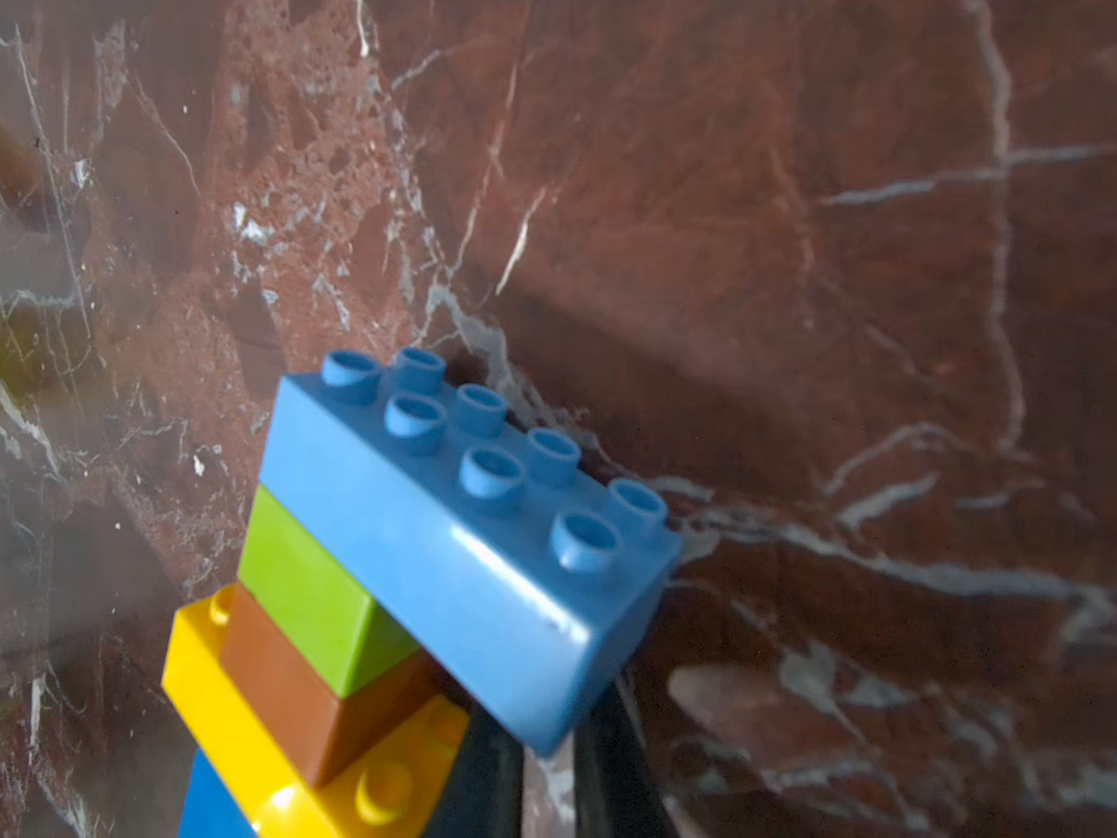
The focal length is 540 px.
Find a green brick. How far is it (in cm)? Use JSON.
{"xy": [346, 635], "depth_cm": 8.4}
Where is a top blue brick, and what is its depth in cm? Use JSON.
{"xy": [517, 562], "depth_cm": 6.7}
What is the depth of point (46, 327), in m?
0.226
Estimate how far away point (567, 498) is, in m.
0.081
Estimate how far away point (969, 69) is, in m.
0.067
